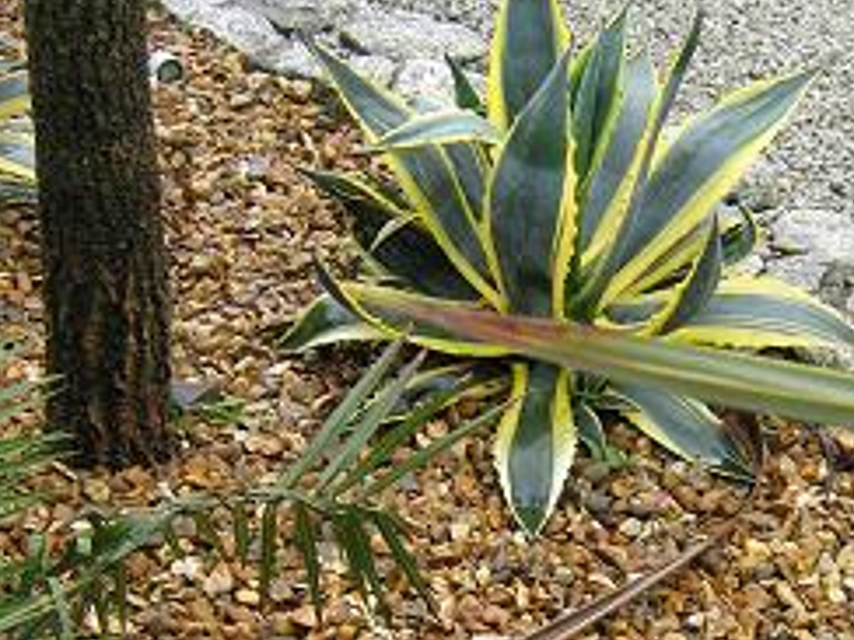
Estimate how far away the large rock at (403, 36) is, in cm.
373.6
